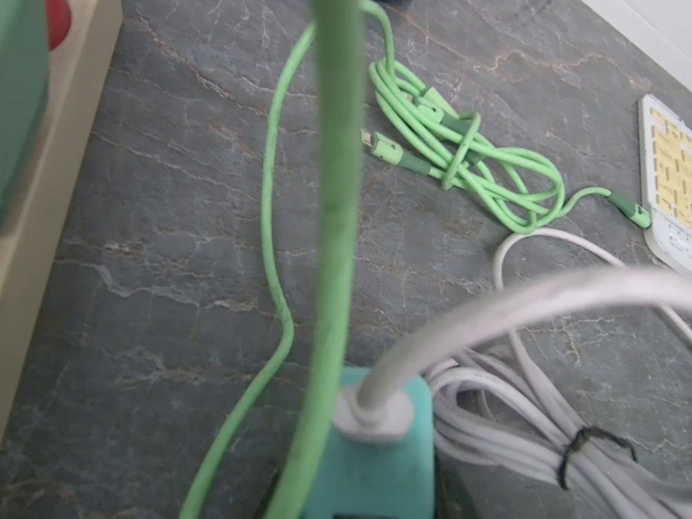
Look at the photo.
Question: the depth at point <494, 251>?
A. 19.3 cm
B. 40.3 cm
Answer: A.

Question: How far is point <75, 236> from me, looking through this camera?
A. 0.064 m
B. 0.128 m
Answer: B.

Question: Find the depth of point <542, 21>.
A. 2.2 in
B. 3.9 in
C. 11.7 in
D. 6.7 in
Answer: C.

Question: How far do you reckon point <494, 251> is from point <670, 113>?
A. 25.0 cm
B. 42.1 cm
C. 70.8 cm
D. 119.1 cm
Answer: A.

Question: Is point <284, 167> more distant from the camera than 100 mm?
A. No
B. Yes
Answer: B.

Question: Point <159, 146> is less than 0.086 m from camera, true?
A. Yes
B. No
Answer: B.

